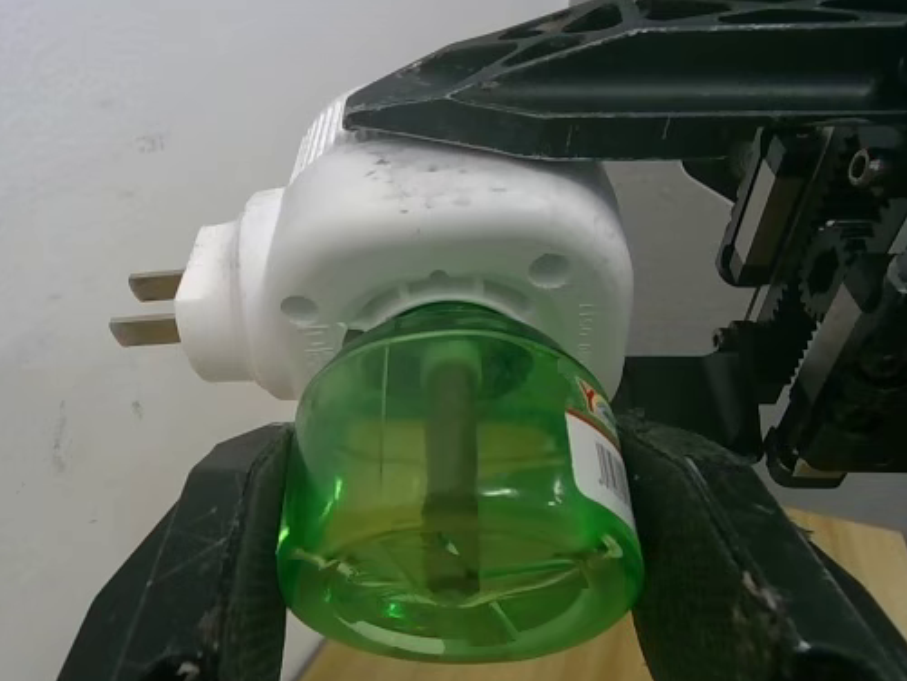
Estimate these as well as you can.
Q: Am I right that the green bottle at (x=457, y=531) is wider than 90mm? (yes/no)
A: No
